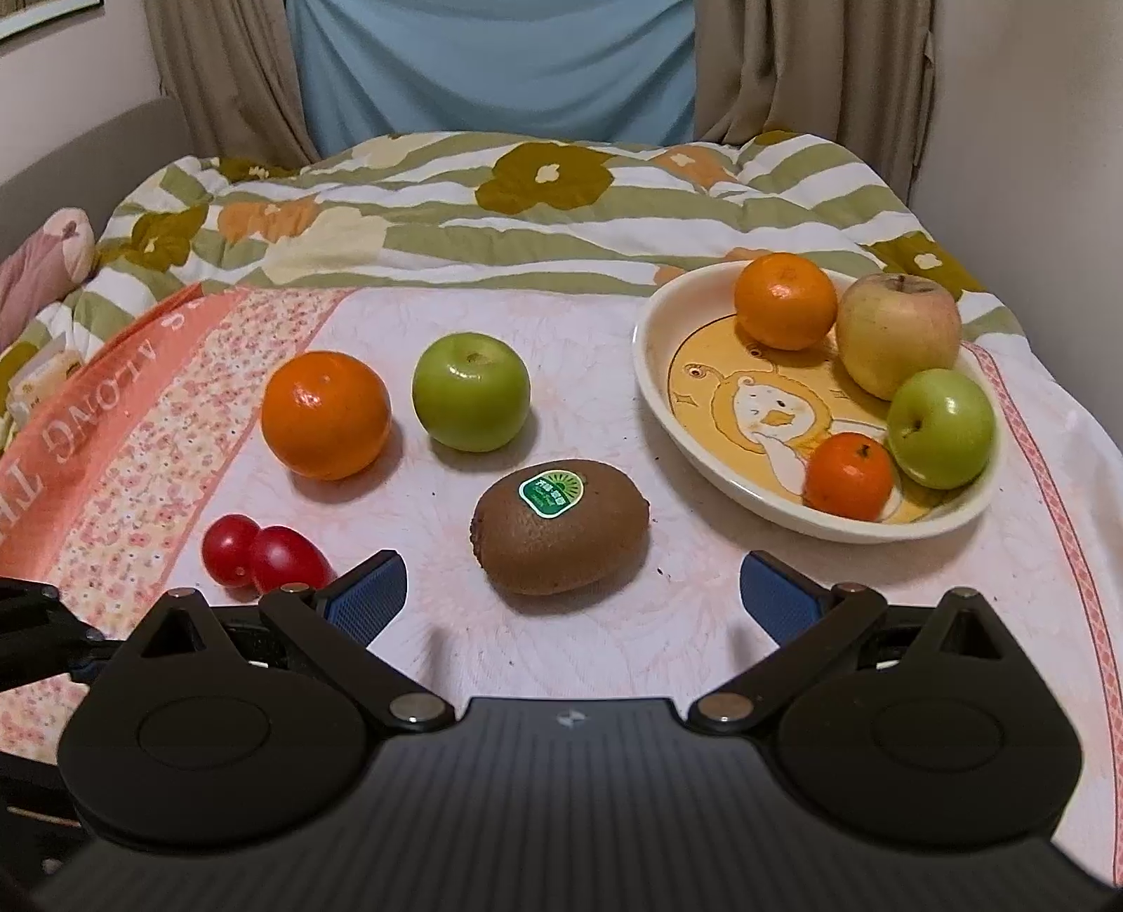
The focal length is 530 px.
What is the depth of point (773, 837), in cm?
3.6
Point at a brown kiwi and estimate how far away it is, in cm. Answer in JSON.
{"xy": [560, 525], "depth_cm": 16.9}
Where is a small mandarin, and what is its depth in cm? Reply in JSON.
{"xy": [848, 475], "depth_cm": 18.2}
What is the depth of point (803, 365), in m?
0.269
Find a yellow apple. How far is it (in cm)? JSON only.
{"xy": [897, 330], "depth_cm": 20.9}
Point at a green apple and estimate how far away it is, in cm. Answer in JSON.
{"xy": [941, 428], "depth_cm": 18.0}
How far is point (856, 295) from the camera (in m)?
0.228
